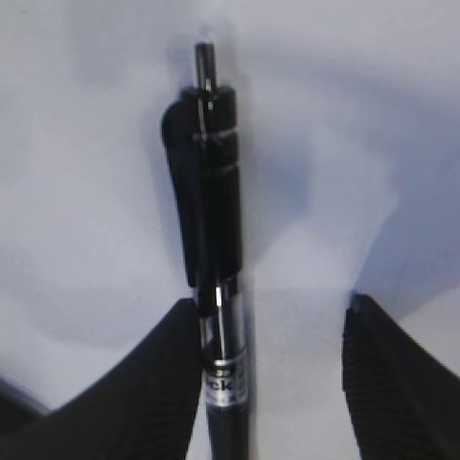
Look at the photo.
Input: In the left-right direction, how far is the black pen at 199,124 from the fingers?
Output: Something like 1.4cm to the left.
